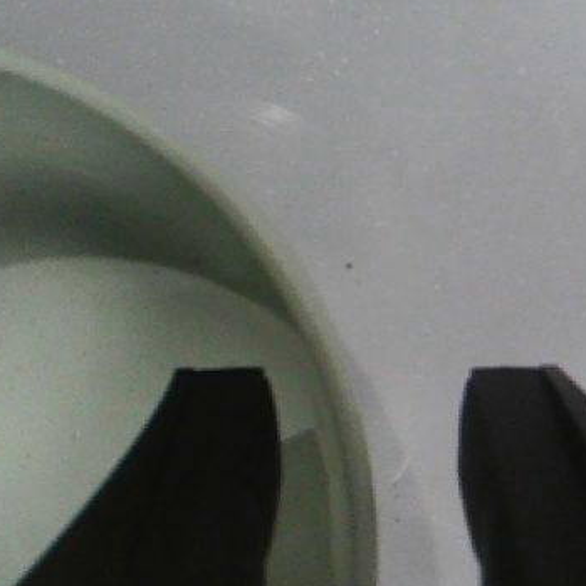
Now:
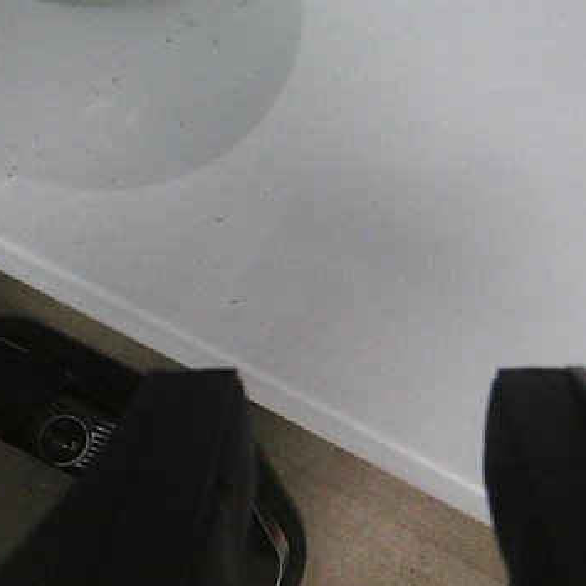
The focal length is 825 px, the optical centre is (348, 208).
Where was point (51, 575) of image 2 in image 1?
on the gripper
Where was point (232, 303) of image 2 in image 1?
out of view
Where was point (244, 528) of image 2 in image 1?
on the gripper
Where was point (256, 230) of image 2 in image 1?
out of view
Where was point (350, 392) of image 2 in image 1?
out of view
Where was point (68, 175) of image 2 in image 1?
out of view
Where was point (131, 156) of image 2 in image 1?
out of view
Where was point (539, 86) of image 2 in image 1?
out of view
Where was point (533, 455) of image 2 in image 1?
on the gripper
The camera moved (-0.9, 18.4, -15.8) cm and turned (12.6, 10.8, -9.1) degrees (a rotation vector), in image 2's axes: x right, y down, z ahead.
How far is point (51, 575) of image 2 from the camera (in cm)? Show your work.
In image 1: it moves with the camera, so can't triangulate
Estimated depth ≈ 7.5 cm
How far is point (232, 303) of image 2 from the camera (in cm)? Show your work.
In image 1: out of view, so can't triangulate
Estimated depth ≈ 28.4 cm
